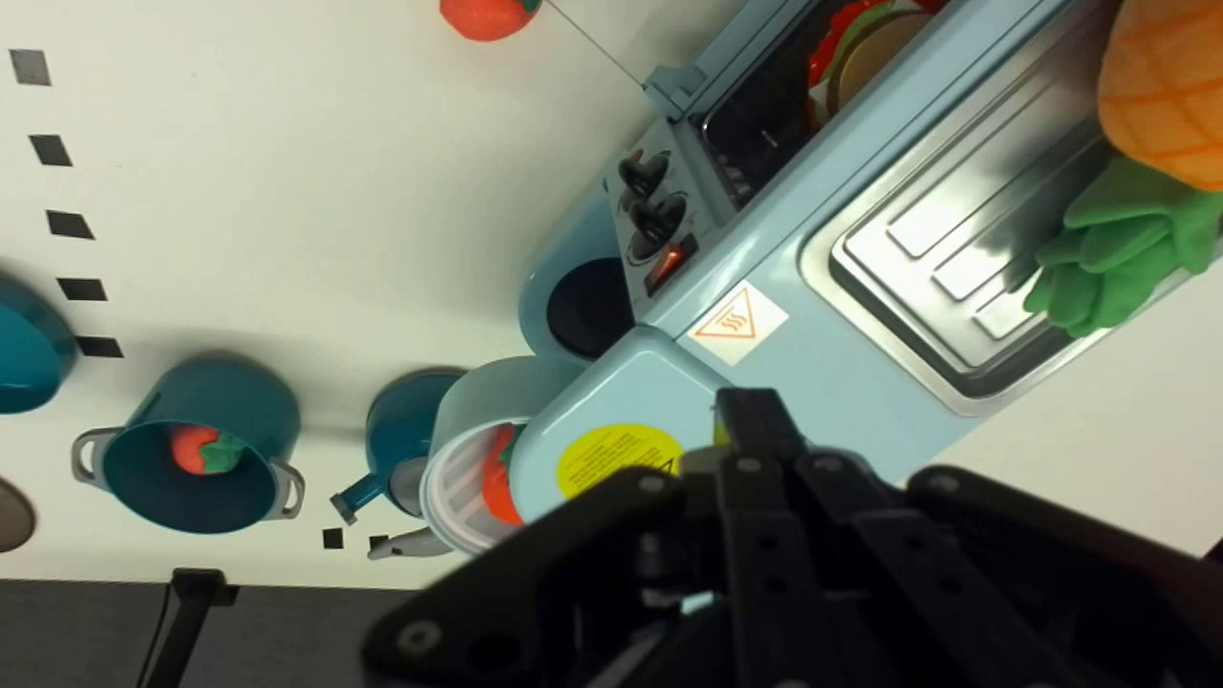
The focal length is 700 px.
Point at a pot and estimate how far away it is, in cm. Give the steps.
Location: (229, 395)
Edges: (188, 532), (205, 352)
Span in the image = sqrt((205 - 188)^2 + (532 - 352)^2) = 181 px
Actual span ≈ 13.6 cm
Depth = focal length * actual span / span in the image = 700 * 13.6 / 181 = 52.6 cm
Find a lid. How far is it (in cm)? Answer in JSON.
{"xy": [658, 381], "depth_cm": 31.1}
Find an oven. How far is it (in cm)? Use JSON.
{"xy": [842, 393], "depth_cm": 33.3}
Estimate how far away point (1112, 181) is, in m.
0.258
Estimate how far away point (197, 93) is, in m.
0.427
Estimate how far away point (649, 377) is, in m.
0.309
